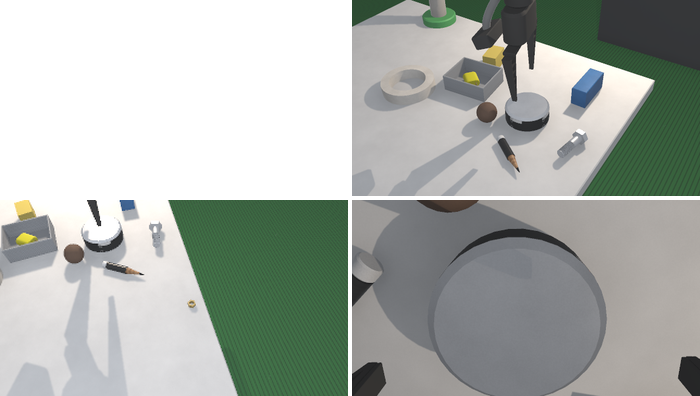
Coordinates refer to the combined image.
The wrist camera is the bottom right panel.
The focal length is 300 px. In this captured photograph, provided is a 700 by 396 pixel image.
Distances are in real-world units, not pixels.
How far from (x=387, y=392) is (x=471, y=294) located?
108 millimetres

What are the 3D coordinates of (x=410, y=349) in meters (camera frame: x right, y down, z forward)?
(-0.070, 0.031, 0.182)

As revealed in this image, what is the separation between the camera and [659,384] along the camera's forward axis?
0.640 feet

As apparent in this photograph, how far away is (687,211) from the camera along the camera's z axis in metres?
0.16

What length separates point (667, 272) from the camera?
0.17 meters

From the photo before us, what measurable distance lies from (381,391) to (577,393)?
12.7cm

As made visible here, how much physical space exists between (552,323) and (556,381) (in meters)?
0.03

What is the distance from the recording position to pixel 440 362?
186mm

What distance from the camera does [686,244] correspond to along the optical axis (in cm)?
16.4

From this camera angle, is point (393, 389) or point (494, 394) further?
point (393, 389)

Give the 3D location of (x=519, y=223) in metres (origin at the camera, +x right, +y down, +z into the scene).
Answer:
(-0.003, -0.039, 0.158)

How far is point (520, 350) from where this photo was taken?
0.473 feet

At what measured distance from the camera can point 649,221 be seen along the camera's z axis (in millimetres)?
159

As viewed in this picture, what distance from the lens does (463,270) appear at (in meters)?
0.13

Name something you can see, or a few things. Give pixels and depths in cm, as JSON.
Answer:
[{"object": "can", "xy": [517, 315], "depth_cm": 13.8}]

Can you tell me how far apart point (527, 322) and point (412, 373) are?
94 millimetres
